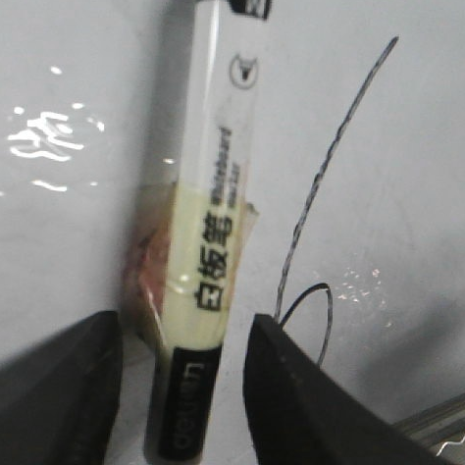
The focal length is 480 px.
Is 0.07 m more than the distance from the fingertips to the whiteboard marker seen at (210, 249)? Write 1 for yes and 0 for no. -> 1
